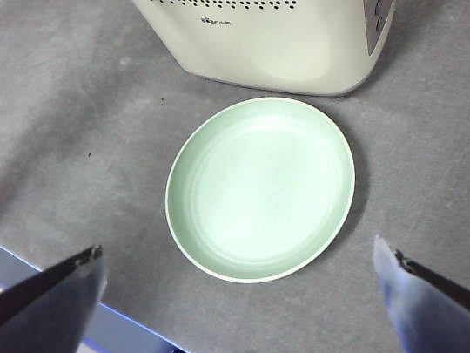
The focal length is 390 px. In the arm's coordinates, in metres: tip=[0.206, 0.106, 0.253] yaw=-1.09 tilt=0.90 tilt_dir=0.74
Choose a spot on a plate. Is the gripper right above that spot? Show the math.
Plate: at (260, 191)
Spot straight below the gripper: (325, 337)
Offset right in the image ≈ -0.052 m
Offset up in the image ≈ 0.140 m
Image right, in the arm's axes = (cos(yaw), sin(yaw)) = (cos(-1.09), sin(-1.09)) = (0.462, -0.887)
Image up, in the arm's axes = (-sin(yaw), cos(yaw)) = (0.887, 0.462)
Move = offset right × image right + offset up × image up = -0.052 × (0.462, -0.887) + 0.140 × (0.887, 0.462) = (0.100, 0.111) m
Target = tip + move = (0.206, 0.106) + (0.100, 0.111) = (0.306, 0.217) m
Distance to move = √(0.100² + 0.111²) = 0.149 m
Lined up (within 0.02 m)? 0.149 ≥ 0.02, so no
